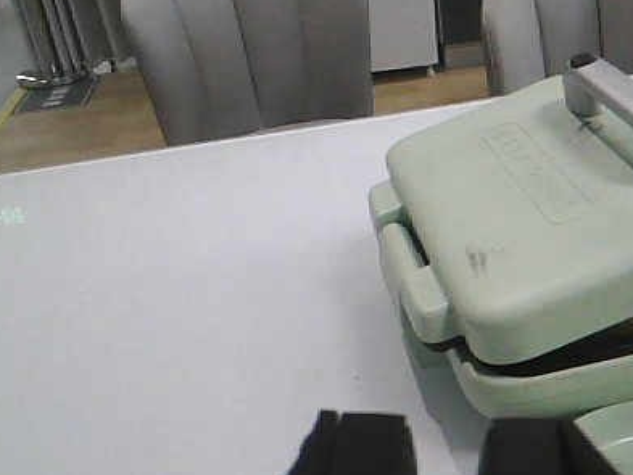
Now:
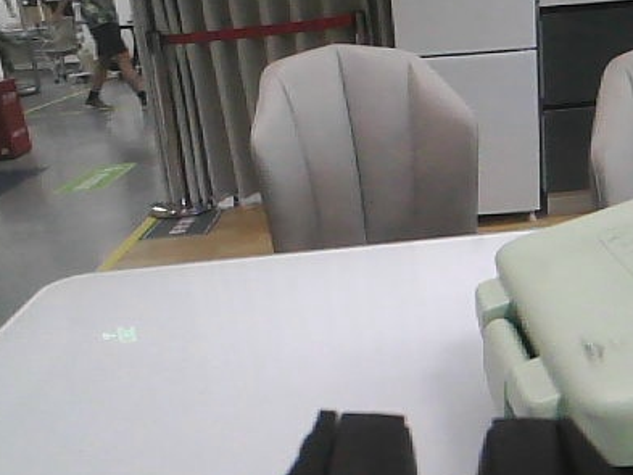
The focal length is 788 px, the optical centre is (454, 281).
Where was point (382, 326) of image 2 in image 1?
[281, 223]
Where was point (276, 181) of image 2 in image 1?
[154, 52]
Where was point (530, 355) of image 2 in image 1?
[422, 261]
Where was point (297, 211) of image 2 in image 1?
[181, 85]
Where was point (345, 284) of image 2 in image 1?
[240, 179]
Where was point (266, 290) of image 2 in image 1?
[158, 190]
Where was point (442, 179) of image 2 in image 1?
[333, 44]
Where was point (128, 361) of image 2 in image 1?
[23, 276]
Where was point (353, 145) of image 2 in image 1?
[234, 10]
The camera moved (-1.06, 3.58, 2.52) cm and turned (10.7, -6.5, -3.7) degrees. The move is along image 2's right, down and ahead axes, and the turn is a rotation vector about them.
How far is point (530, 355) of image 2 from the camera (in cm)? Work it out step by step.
In image 1: (422, 261)
Lens distortion: small
With the camera's turn undone = (422, 261) rotated by (-10.7, 6.5, 3.7) degrees = (508, 410)
Shift in y = 410 - 355 = 55 px
Pixels from centre = 410 - 281 = 129 px
Depth = (focal length * move down - pixels from centre * move ahead) / shift = (788 * 3.58 - 129 * 2.52) / 55 = (2821.04 - 325.08) / 55 = 2495.96 / 55 = 45.4 cm
